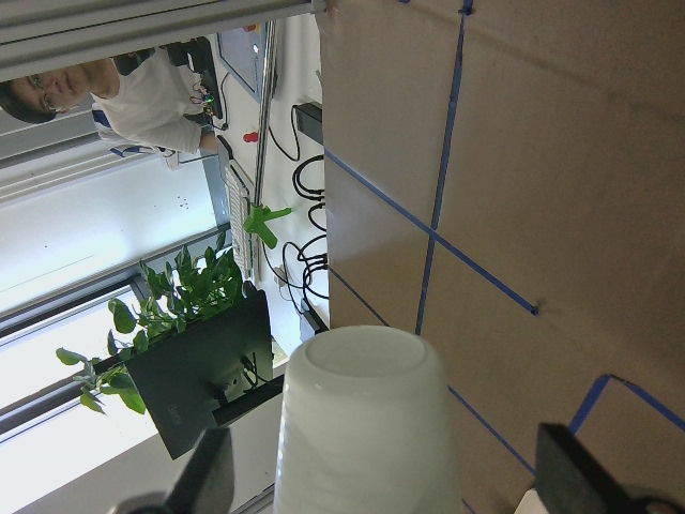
the spot at <648, 346> / the spot at <496, 310> distance (centimetres): 17
distance from camera to the spot at <554, 227> (centimetres): 45
the spot at <285, 28> vs the spot at <514, 380> closest: spot at <514, 380>
distance from the spot at <285, 28> to the spot at <554, 227> (centimetres): 60
the spot at <514, 380> ↔ the spot at <580, 439> distance (centimetres): 9
range to the spot at <648, 346> (centimetres): 42
